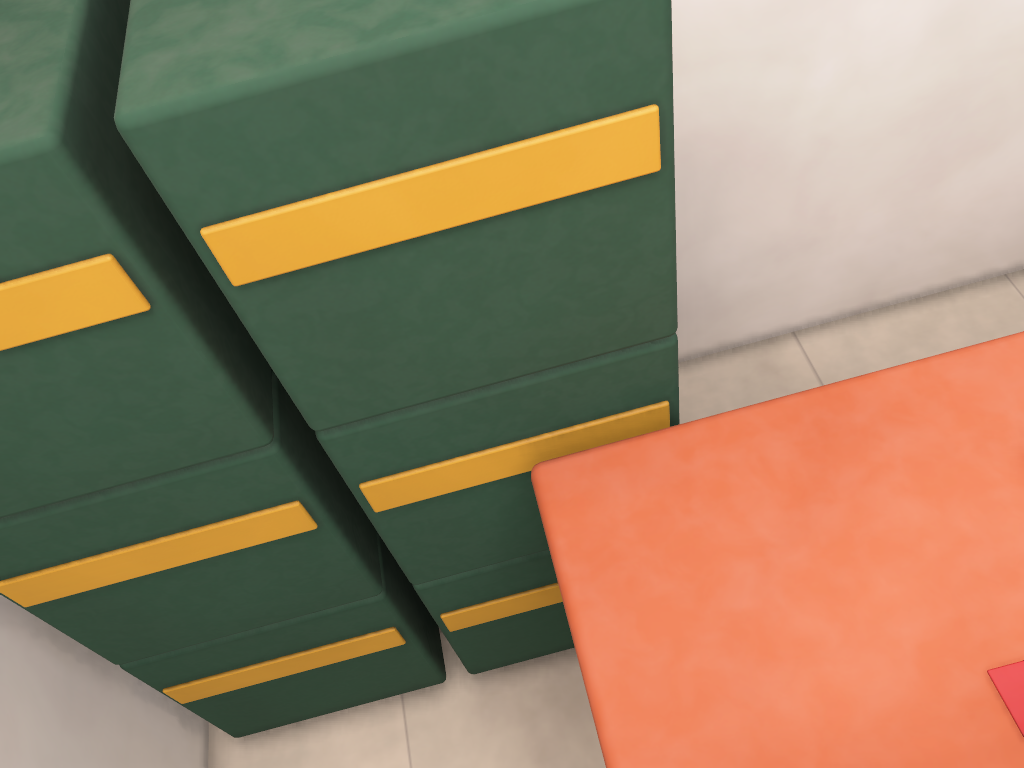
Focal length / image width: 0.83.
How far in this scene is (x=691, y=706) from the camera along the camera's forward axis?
2.577ft

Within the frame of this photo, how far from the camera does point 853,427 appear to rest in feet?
3.042

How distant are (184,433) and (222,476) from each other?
0.090 meters

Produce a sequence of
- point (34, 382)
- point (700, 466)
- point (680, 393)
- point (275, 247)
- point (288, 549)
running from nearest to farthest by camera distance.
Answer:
point (275, 247)
point (34, 382)
point (700, 466)
point (288, 549)
point (680, 393)

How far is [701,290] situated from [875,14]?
606 mm

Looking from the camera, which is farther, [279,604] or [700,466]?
[279,604]

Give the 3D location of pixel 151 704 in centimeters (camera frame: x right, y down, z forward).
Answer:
(-61.2, 54.4, 145.0)

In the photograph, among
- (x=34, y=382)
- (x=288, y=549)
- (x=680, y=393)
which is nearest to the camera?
(x=34, y=382)

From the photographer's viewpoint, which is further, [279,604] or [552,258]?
[279,604]

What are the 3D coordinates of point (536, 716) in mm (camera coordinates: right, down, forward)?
(44, 601, 1544)

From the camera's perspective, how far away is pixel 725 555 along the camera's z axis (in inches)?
34.08

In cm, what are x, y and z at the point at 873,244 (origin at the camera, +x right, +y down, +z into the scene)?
(75.2, -29.0, 177.5)

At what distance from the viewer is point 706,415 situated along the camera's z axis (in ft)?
6.102

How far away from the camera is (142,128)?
61.8cm

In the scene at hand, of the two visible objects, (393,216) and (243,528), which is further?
(243,528)

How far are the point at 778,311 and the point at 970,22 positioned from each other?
2.201 ft

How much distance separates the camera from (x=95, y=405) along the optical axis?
831 millimetres

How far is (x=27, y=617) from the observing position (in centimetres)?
118.8

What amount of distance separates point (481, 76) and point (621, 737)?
1.916 feet

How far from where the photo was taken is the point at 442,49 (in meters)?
0.618

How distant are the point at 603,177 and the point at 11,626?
99.7 centimetres

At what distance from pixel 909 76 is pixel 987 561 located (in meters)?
0.969

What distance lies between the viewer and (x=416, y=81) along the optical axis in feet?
2.079
